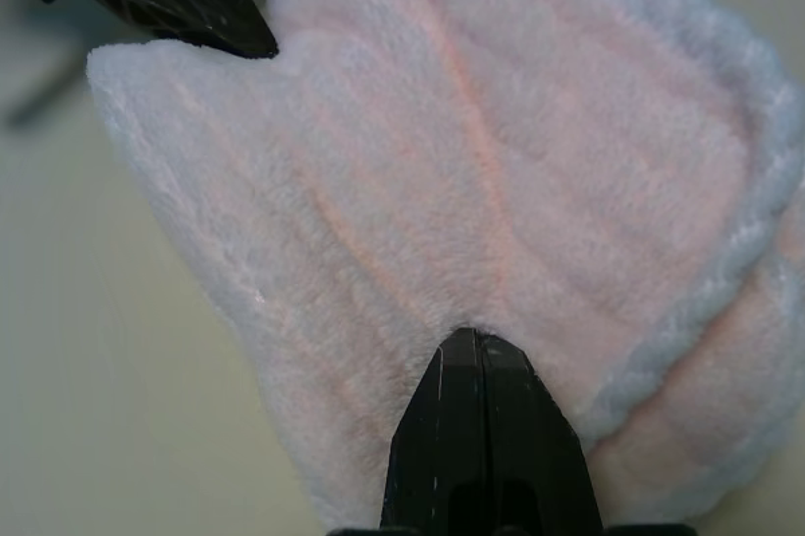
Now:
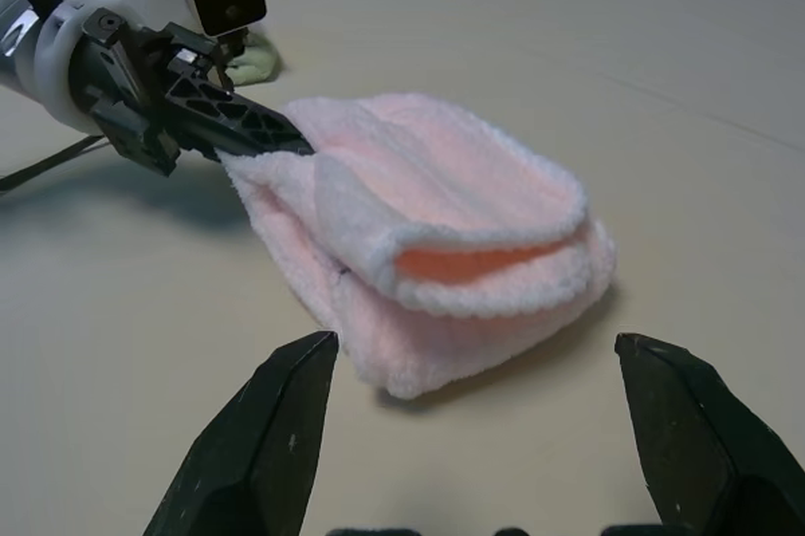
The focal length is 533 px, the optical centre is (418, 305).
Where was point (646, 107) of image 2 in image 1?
out of view
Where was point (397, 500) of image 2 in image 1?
hidden
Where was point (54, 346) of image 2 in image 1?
out of view
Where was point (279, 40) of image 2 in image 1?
out of view
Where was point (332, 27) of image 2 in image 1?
out of view
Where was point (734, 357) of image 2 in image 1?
out of view
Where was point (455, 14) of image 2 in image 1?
out of view
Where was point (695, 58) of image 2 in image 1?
out of view
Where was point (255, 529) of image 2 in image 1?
on the gripper
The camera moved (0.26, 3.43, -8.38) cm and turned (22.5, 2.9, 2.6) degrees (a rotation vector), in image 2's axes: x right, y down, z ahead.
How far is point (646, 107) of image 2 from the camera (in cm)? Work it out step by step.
Same point in image 1: out of view, so can't triangulate
Depth by eye ~ 42.1 cm
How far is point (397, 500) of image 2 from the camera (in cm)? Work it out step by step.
Same point in image 1: hidden, so can't triangulate
Depth by eye ~ 19.6 cm
